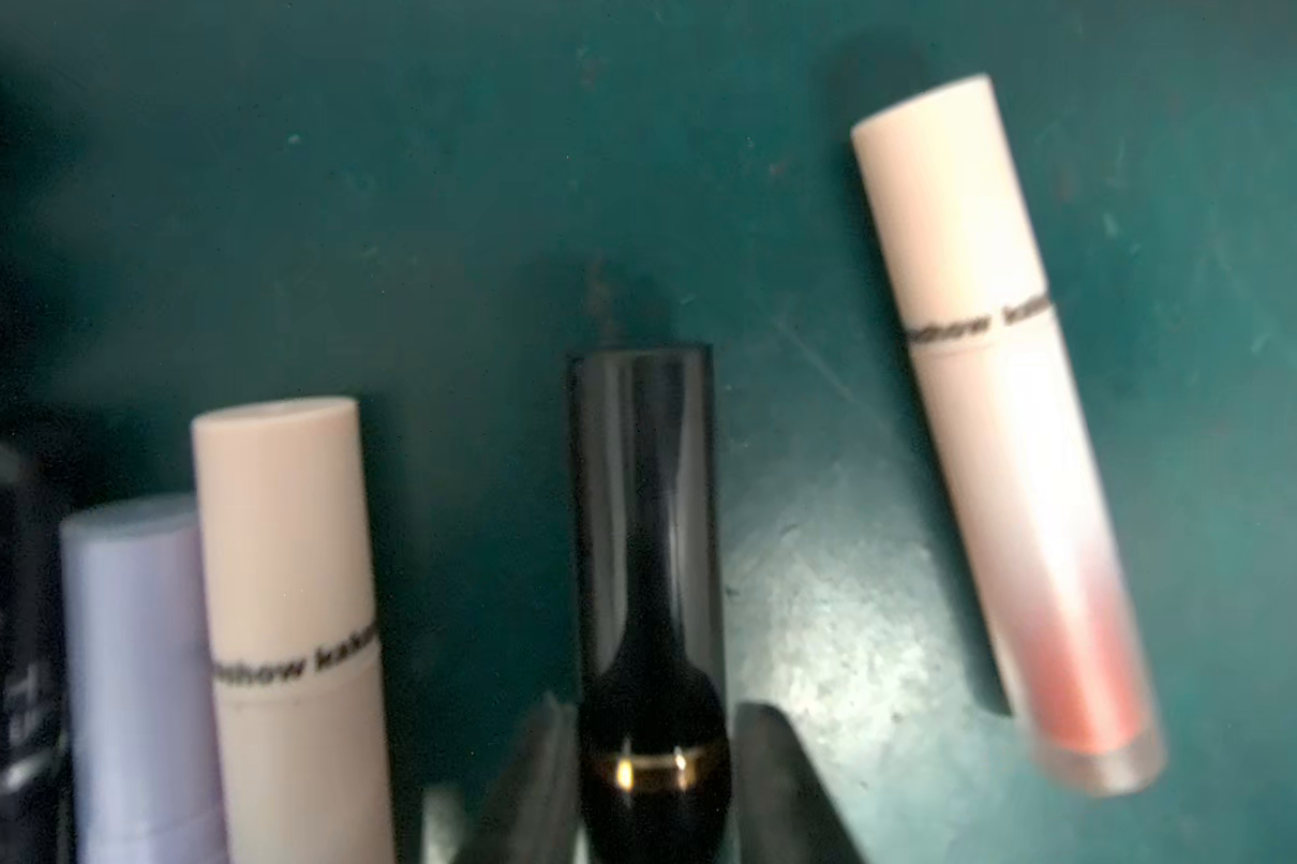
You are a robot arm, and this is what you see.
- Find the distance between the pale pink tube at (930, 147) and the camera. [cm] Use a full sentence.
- The pale pink tube at (930, 147) sits 9.5 cm from the camera.
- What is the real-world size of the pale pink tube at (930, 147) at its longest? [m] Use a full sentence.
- The overall length of the pale pink tube at (930, 147) works out to 0.096 m.
